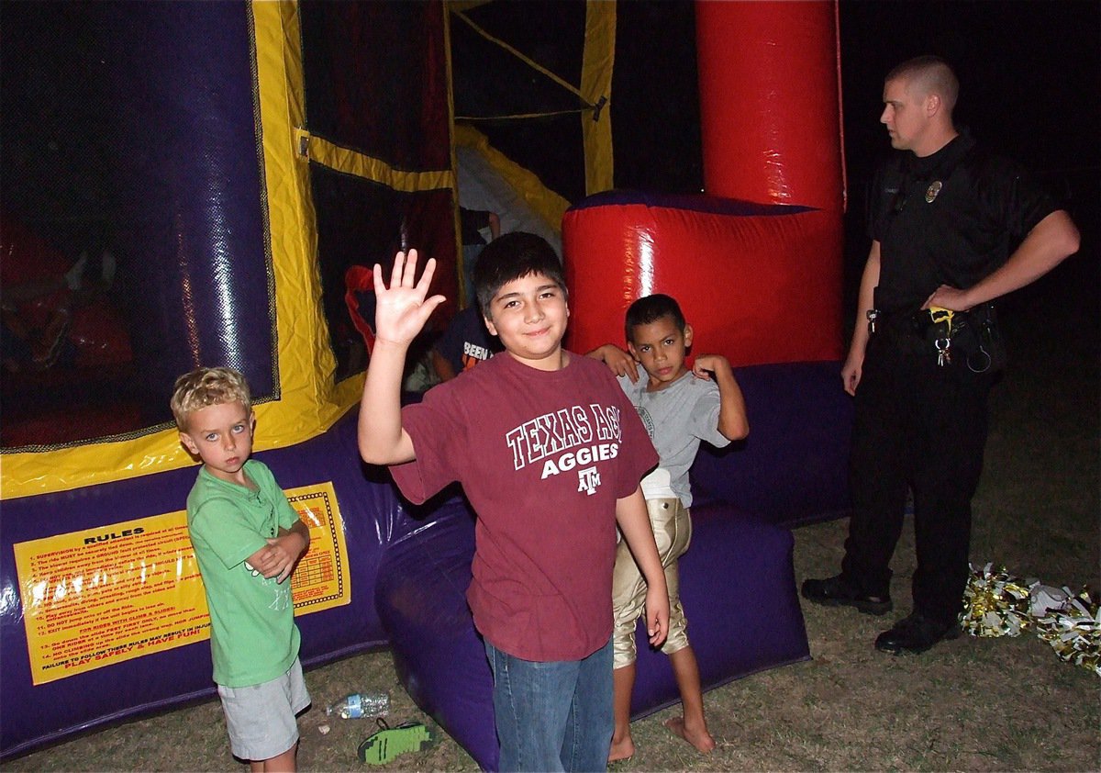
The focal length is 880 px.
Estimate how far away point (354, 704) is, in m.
3.039
